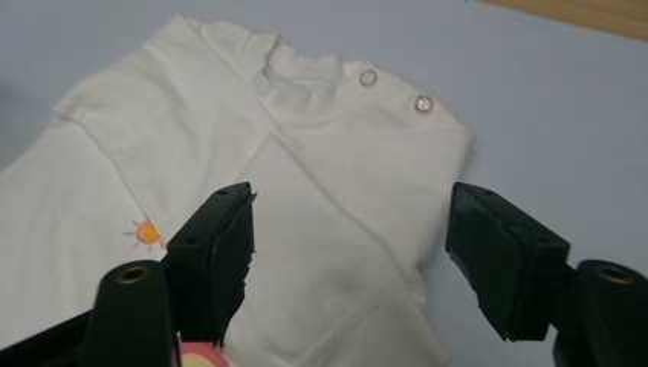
Verify: pixel x=69, y=159 has smaller depth from the camera than the sleeve seen at x=321, y=230. Reply YES or NO.

NO

Verify: pixel x=378, y=274 has smaller depth from the camera than pixel x=566, y=60. Reply YES or NO.

YES

Verify: pixel x=95, y=48 has smaller depth from the camera than pixel x=546, y=181. Reply YES or NO.

NO

depth of pixel x=428, y=205
Give it in cm. Roughly is fine.

around 19cm

Depth to pixel x=636, y=126, please. Give it in cm. Roughly is fine.

around 21cm

